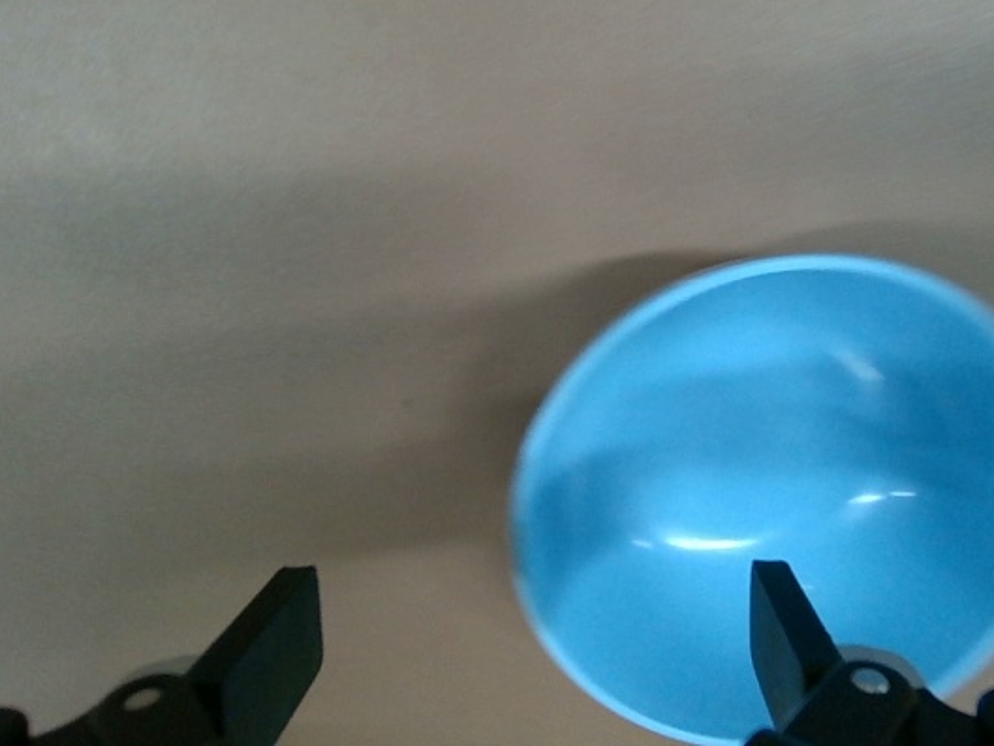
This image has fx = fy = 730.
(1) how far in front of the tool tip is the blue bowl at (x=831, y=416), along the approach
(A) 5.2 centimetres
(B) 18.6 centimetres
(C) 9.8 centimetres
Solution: A
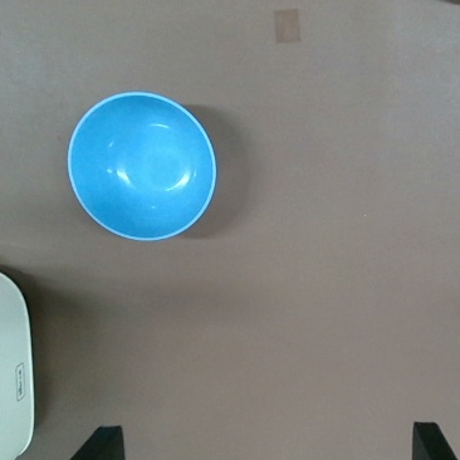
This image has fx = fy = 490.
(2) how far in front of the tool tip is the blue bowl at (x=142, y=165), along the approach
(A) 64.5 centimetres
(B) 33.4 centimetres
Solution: B
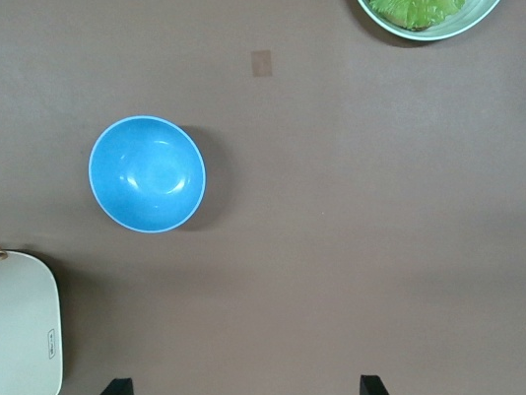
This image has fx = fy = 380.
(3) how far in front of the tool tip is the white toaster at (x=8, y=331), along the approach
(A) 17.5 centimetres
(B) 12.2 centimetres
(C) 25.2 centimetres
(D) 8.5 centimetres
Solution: C
